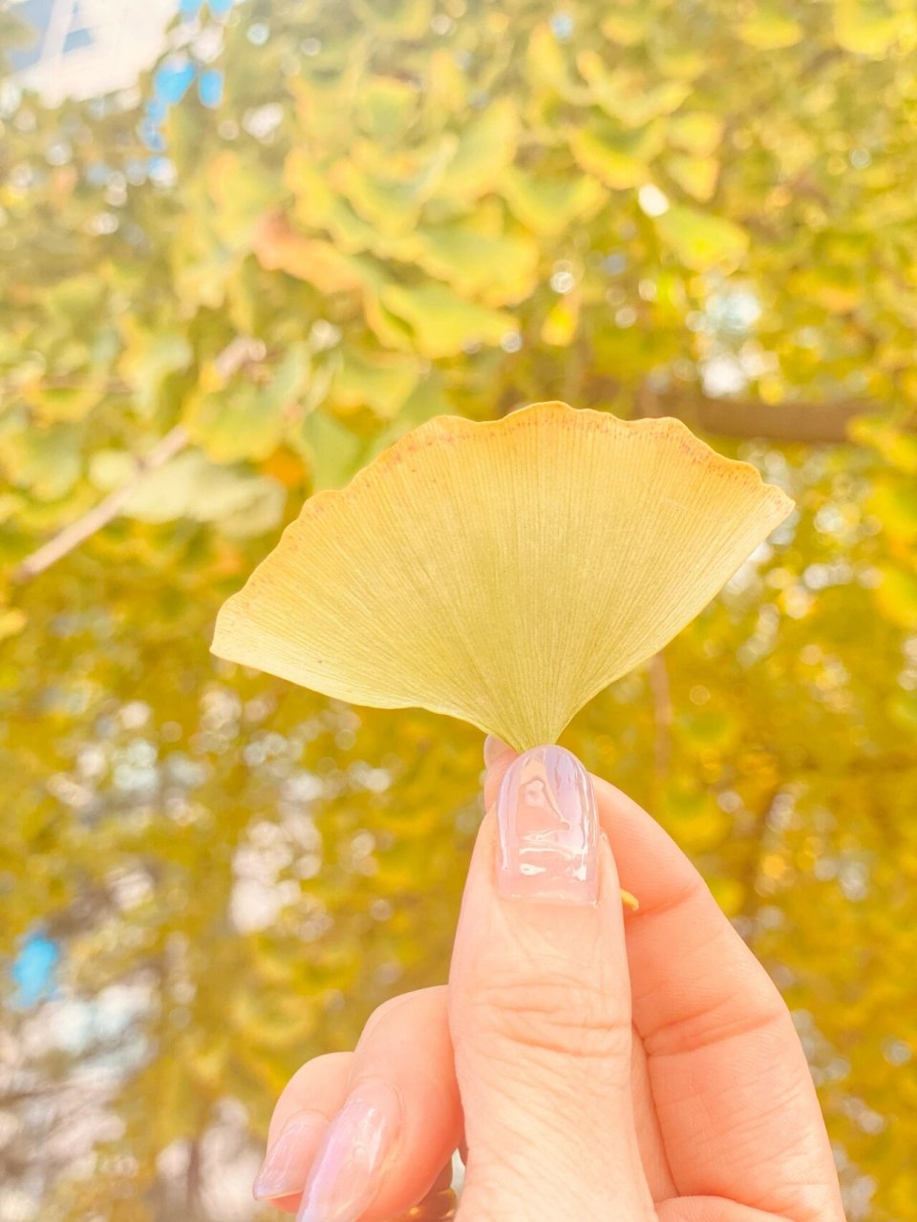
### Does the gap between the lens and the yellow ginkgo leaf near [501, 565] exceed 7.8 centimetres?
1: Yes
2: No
1

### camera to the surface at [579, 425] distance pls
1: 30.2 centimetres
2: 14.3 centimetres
2

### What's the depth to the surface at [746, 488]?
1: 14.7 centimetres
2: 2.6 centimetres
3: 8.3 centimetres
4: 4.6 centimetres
1

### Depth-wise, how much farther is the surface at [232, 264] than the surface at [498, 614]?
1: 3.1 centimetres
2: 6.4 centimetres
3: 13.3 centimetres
2

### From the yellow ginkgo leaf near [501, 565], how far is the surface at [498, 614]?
0.6 centimetres

